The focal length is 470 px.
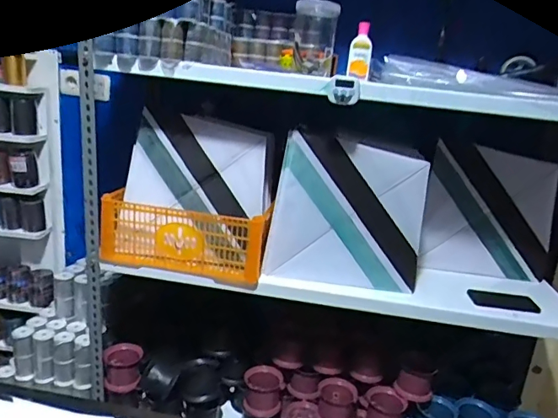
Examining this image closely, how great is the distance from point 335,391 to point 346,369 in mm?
68

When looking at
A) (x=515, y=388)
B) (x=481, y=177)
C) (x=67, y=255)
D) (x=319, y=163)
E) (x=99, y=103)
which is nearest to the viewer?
(x=319, y=163)

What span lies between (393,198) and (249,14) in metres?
0.637

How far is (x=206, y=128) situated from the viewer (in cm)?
114.7

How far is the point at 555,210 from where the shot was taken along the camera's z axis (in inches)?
47.39

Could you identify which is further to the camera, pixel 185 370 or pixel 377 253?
pixel 185 370

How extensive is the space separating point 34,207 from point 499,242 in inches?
56.13

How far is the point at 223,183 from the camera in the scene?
3.810ft

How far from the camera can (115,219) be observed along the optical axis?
3.806ft

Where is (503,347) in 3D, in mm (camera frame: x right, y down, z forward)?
(608, 375, 1286)

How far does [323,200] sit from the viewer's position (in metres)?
1.120

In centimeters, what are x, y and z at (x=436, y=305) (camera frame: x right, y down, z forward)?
(38.2, 23.5, 115.4)

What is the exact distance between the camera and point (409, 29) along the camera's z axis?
1211 mm

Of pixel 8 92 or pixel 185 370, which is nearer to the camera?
pixel 185 370

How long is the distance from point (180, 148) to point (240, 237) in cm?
26.6

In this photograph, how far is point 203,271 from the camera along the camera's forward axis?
45.61 inches

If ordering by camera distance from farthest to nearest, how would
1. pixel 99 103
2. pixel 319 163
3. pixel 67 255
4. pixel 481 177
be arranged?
1. pixel 67 255
2. pixel 99 103
3. pixel 481 177
4. pixel 319 163

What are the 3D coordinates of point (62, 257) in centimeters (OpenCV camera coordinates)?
(-75.9, 17.0, 166.7)

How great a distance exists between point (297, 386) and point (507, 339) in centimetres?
57.7

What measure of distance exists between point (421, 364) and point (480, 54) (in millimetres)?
959

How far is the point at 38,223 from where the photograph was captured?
1.578 m

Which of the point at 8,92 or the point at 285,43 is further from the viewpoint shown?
the point at 8,92

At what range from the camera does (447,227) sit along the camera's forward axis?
1260mm
